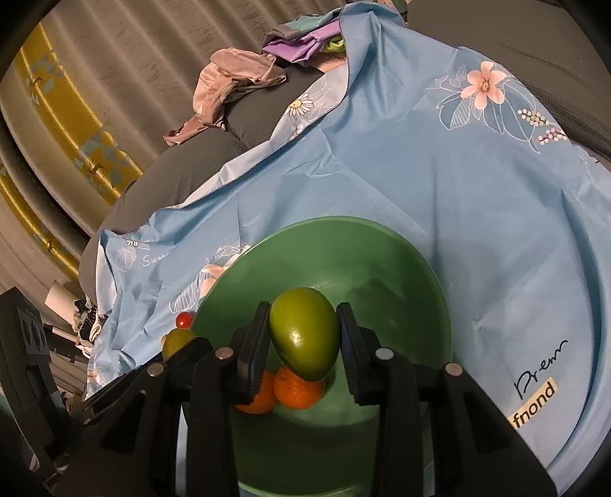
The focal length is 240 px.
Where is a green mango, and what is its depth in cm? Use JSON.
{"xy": [304, 327], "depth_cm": 9.4}
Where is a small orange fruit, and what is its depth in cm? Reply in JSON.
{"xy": [293, 392], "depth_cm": 15.0}
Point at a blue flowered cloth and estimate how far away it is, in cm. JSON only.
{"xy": [435, 145], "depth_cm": 30.7}
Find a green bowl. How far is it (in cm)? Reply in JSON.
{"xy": [319, 449], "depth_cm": 13.3}
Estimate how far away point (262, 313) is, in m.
0.104
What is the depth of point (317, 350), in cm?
9.3
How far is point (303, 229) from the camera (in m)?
0.199
